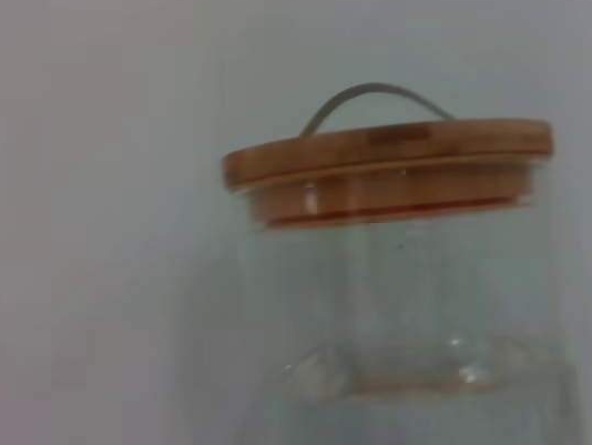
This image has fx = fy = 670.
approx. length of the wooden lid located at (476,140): 136 mm
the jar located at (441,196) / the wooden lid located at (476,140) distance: 24 mm
